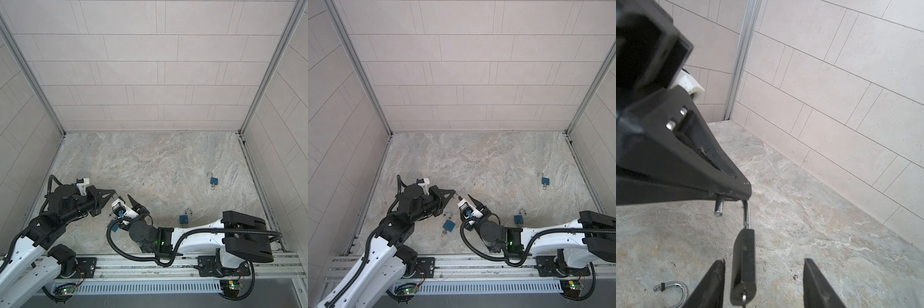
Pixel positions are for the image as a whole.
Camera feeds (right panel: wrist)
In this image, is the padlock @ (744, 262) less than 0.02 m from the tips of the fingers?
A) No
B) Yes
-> B
